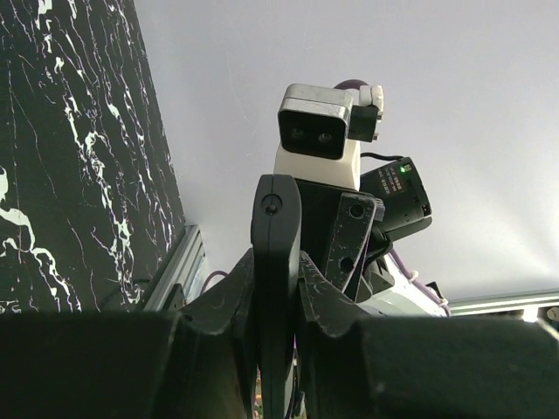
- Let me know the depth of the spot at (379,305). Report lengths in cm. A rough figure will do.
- I'd estimate 40 centimetres.
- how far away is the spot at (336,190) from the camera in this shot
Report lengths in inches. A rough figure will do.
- It's roughly 9 inches from the lens.
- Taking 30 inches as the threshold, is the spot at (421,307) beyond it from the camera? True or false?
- false
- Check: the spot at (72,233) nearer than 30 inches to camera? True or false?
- true
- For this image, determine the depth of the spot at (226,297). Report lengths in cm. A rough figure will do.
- 9 centimetres from the camera.
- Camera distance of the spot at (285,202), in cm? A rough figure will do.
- It's about 9 centimetres away.
